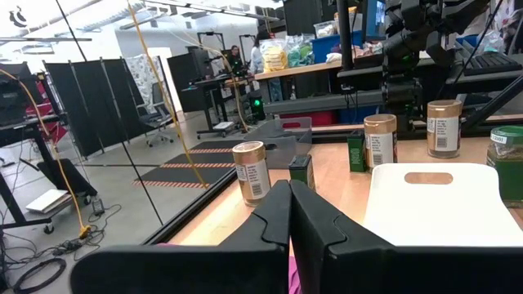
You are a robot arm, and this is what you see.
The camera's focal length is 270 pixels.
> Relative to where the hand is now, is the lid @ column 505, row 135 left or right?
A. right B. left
A
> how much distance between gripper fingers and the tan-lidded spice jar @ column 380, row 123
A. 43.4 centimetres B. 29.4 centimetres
A
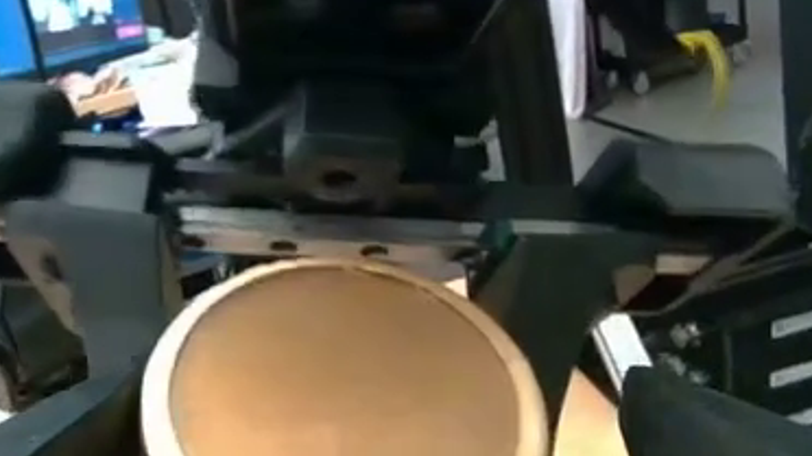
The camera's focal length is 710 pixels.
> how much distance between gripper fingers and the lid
0.8 centimetres
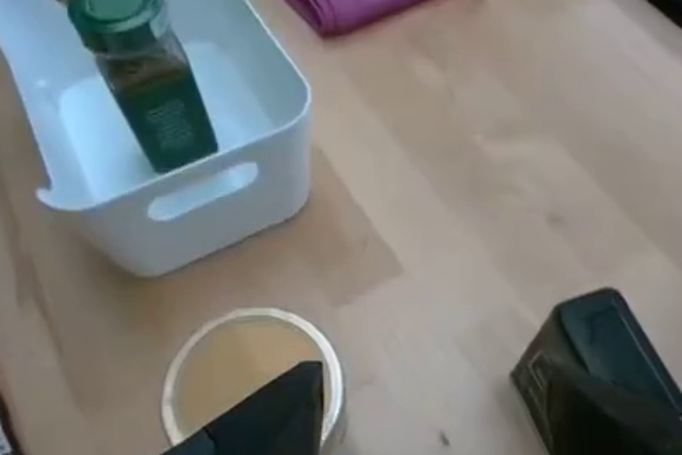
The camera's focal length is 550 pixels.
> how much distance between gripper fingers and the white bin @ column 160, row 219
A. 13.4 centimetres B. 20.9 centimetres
B
